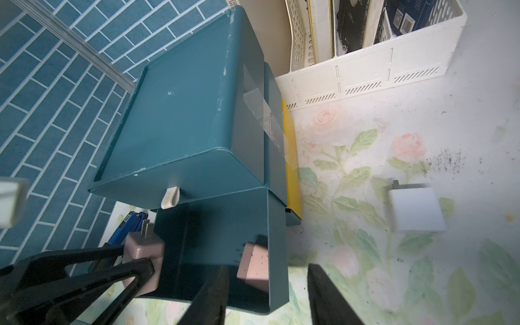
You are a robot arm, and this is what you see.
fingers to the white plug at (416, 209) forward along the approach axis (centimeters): 12.2
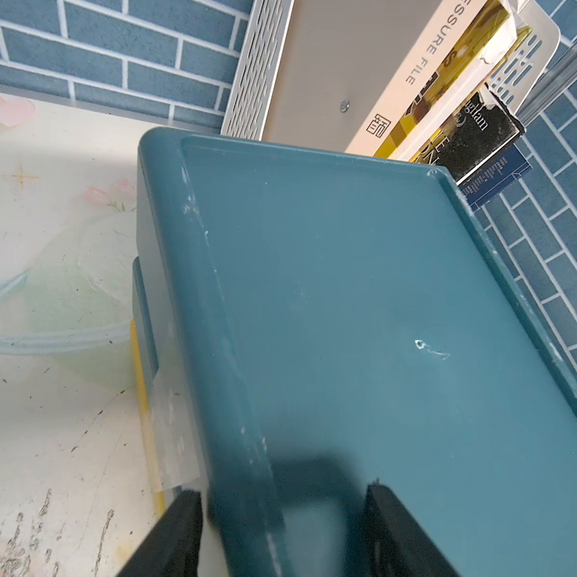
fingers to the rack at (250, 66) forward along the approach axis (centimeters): 39.7
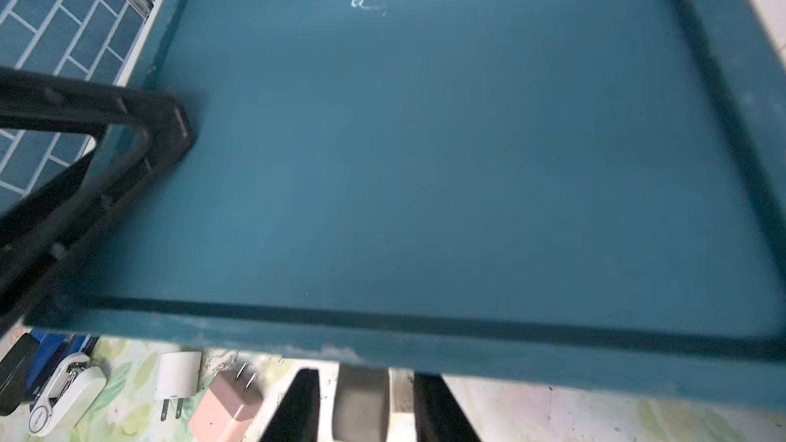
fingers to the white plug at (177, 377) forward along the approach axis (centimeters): 12.6
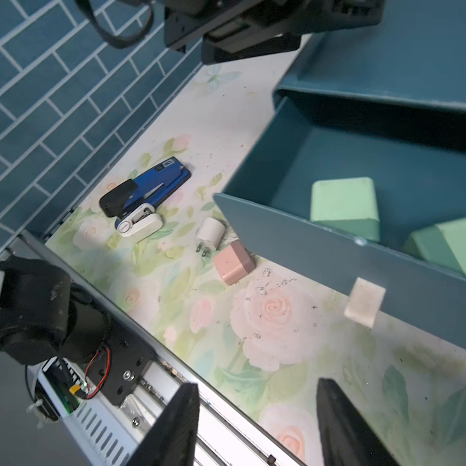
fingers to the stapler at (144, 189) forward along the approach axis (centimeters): 36.6
